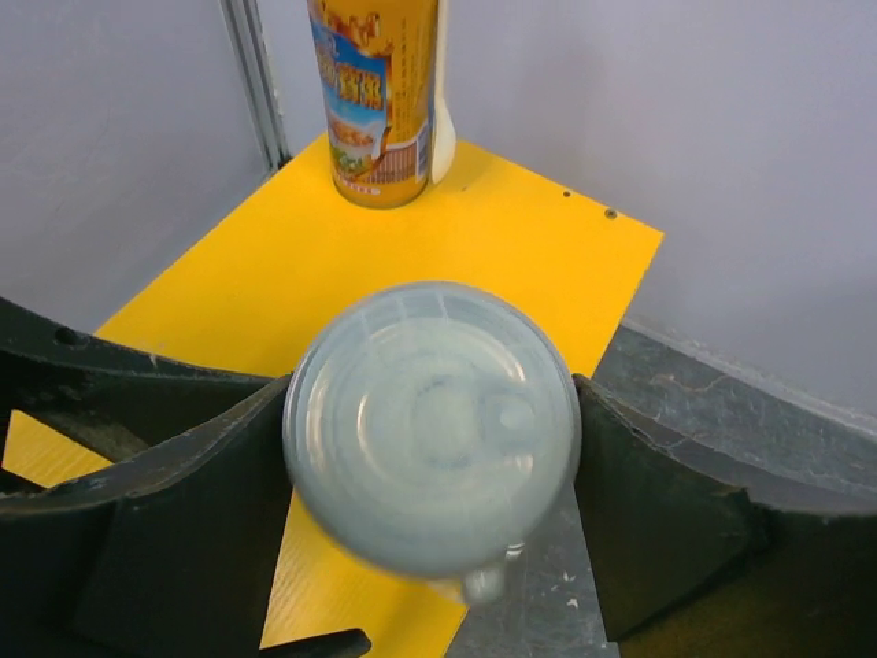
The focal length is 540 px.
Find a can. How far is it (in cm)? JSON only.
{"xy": [376, 44], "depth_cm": 24.7}
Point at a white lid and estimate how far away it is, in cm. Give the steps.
Position in the image: (433, 425)
Edges: (350, 548), (510, 308)
Span in pixels = sqrt((510 - 350)**2 + (548 - 308)**2) = 288 px
Actual span ~ 6.4 cm
Depth = focal length * actual span / span in pixels = 540 * 6.4 / 288 = 12.0 cm
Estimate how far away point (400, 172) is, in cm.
31.8
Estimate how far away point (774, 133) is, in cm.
46.0
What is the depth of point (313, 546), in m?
0.24
